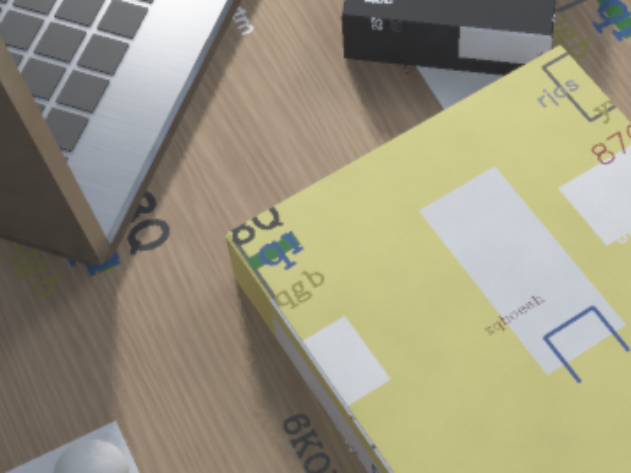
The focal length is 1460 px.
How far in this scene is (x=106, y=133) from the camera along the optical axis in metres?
0.571

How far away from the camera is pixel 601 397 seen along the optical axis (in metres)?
0.484

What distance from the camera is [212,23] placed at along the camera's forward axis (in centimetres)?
59.5

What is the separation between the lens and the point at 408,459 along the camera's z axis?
47.7cm

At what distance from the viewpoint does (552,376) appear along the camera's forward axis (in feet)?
1.602
